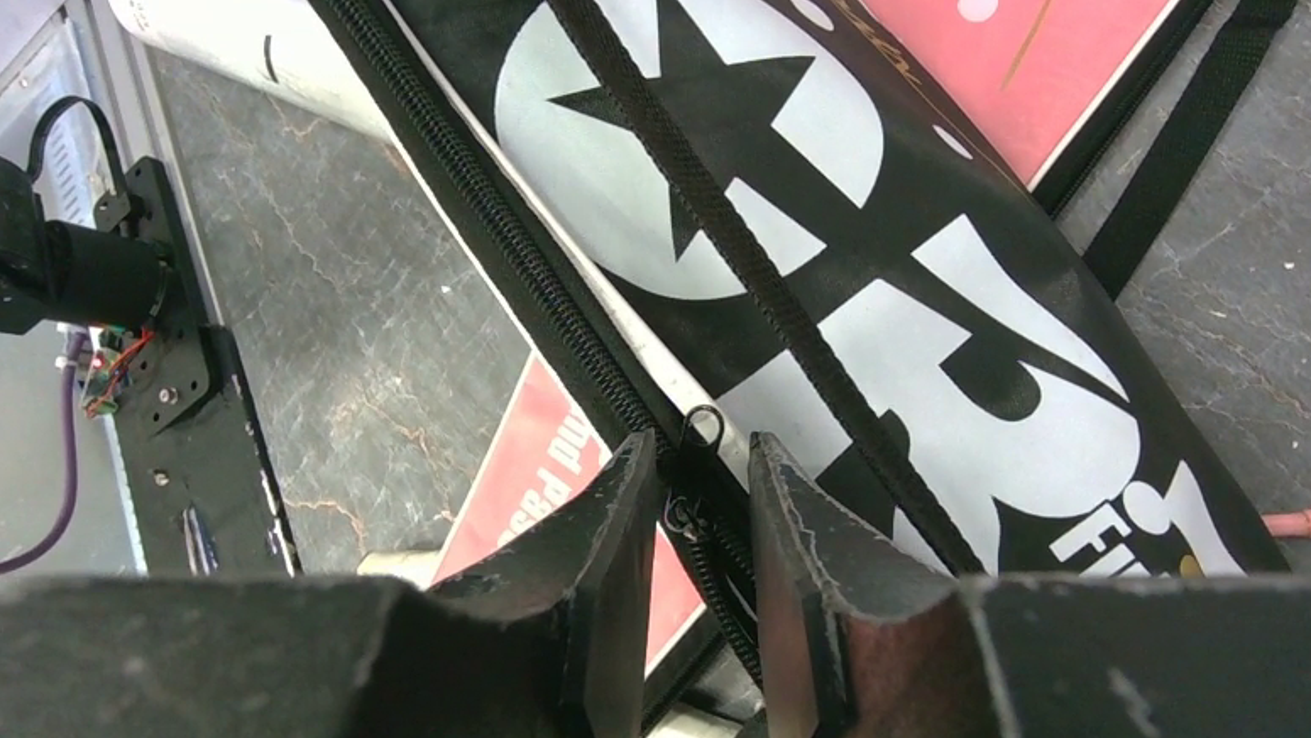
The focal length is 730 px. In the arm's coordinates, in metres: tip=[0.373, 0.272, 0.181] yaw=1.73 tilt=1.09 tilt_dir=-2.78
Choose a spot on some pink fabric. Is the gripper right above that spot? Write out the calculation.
Pink fabric: at (959, 5)
Going straight down, the gripper lands at: (702, 446)
Offset right in the image ~ 0.054 m
Offset up in the image ~ 0.190 m
Image right, in the arm's axes = (cos(yaw), sin(yaw)) = (cos(1.73), sin(1.73)) = (-0.159, 0.987)
Image up, in the arm's axes = (-sin(yaw), cos(yaw)) = (-0.987, -0.159)
Move = offset right * image right + offset up * image up = 0.054 * (-0.159, 0.987) + 0.190 * (-0.987, -0.159) = (-0.196, 0.023) m
New position = tip + move = (0.373, 0.272) + (-0.196, 0.023) = (0.177, 0.295) m
Distance to move = sqrt((-0.196)**2 + 0.023**2) = 0.197 m
Lined up (within 0.02 m)? 0.197 >= 0.02, so no
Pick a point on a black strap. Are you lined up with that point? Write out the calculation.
Black strap: at (1184, 143)
Going straight down, the gripper lands at: (702, 446)
Offset right in the image ~ 0.129 m
Offset up in the image ~ 0.119 m
Image right, in the arm's axes = (cos(yaw), sin(yaw)) = (cos(1.73), sin(1.73)) = (-0.159, 0.987)
Image up, in the arm's axes = (-sin(yaw), cos(yaw)) = (-0.987, -0.159)
Move = offset right * image right + offset up * image up = 0.129 * (-0.159, 0.987) + 0.119 * (-0.987, -0.159) = (-0.138, 0.108) m
New position = tip + move = (0.373, 0.272) + (-0.138, 0.108) = (0.235, 0.380) m
Distance to move = sqrt((-0.138)**2 + 0.108**2) = 0.175 m
Lined up (within 0.02 m)? 0.175 >= 0.02, so no
